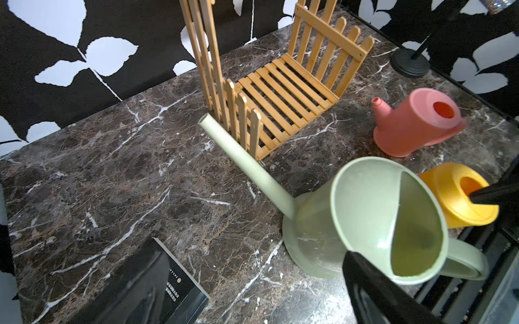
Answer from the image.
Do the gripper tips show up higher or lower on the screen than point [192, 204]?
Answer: lower
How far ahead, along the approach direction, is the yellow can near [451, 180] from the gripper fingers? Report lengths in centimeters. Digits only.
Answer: 17.6
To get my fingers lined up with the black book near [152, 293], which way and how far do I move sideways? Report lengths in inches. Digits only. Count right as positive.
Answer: -1.8
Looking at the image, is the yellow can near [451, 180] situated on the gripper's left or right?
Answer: right
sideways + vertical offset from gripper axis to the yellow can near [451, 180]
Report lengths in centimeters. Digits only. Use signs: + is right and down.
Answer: (30.9, 7.2)
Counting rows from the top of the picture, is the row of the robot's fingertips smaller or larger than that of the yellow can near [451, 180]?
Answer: larger
